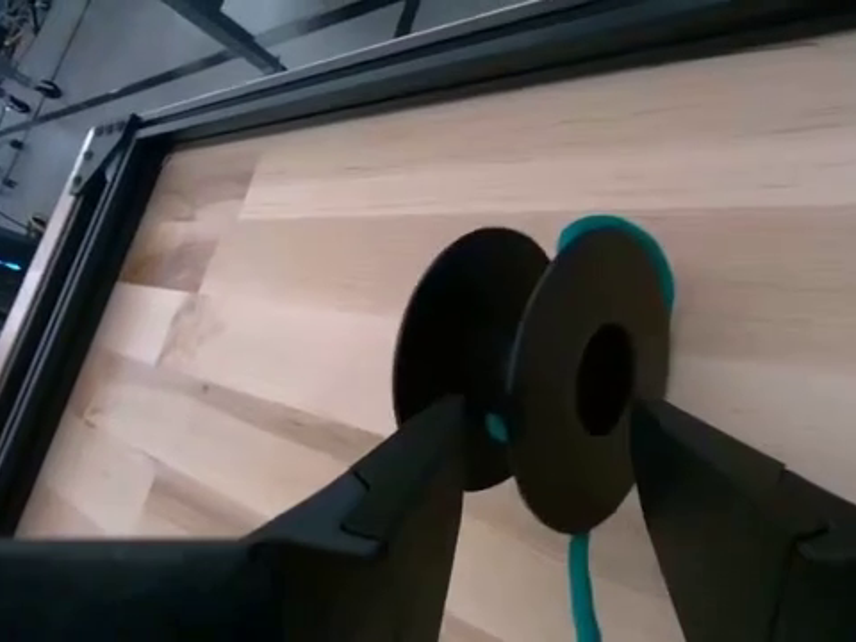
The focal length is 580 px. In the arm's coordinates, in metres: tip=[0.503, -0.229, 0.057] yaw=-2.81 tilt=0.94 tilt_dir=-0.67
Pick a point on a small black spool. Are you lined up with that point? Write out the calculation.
Small black spool: pixel (592, 341)
Where the gripper would land if lowered straight down: (555, 413)
Offset right in the image: about 0.001 m
Offset up in the image: about 0.018 m
Image right, in the arm's axes = (cos(yaw), sin(yaw)) = (cos(-2.81), sin(-2.81)) = (-0.946, -0.326)
Image up, in the arm's axes = (-sin(yaw), cos(yaw)) = (0.326, -0.946)
Move = offset right * image right + offset up * image up = 0.001 * (-0.946, -0.326) + 0.018 * (0.326, -0.946) = (0.005, -0.017) m
New position = tip + move = (0.503, -0.229) + (0.005, -0.017) = (0.508, -0.246) m
Length of the move = sqrt(0.005^2 + (-0.017)^2) = 0.018 m
Lined up (within 0.02 m)? 0.018 < 0.02, so yes
